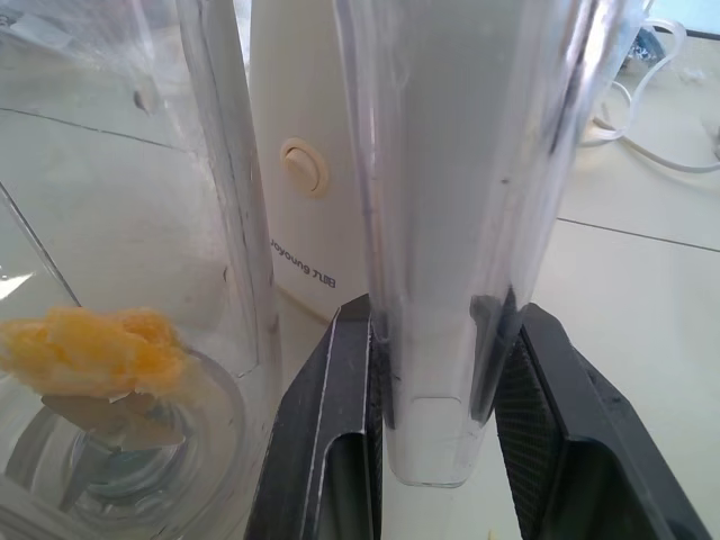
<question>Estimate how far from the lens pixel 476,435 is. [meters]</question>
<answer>It's 0.087 m away.</answer>
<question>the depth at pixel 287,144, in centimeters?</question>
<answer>Roughly 13.2 cm.</answer>
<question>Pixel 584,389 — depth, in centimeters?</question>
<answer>6.2 cm or so.</answer>
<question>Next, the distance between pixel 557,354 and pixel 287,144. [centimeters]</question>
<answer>Estimated: 9.7 cm.</answer>
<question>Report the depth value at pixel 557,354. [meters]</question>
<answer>It's about 0.067 m away.</answer>
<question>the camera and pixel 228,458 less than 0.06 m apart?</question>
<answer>No</answer>
